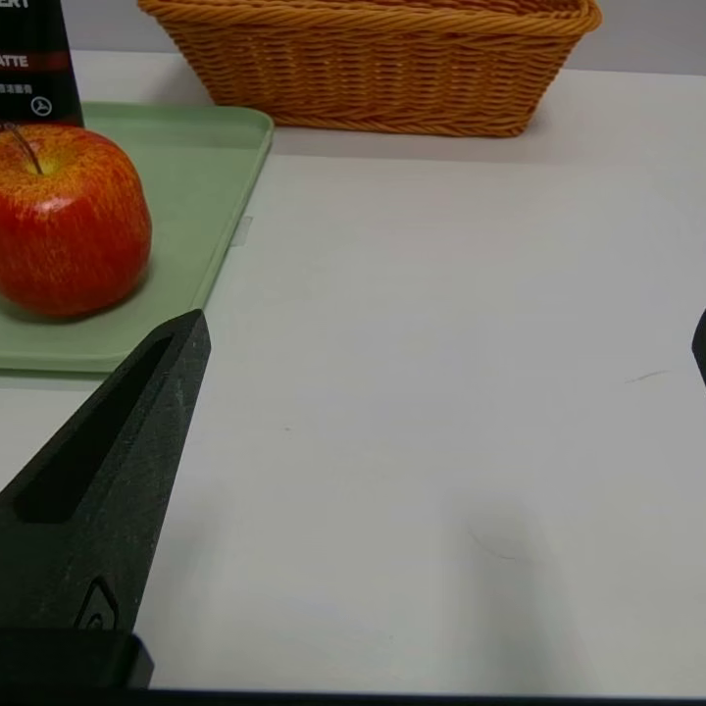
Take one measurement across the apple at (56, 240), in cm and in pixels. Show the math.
Physical span ≈ 8.3 cm
Edges: (26, 126), (77, 316)
Span in the image = √((77 − 26)² + (316 − 126)²) = 197 px
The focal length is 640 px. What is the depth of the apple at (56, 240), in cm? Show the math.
Depth = focal length × physical span / span in the image = 640 × 8.3 / 197 = 27.0 cm
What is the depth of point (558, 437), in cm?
24.8
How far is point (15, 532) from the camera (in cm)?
7.0
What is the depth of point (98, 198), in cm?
25.4
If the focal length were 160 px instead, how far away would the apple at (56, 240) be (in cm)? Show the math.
Depth = focal length × physical span / span in the image = 160 × 8.3 / 197 = 6.7 cm
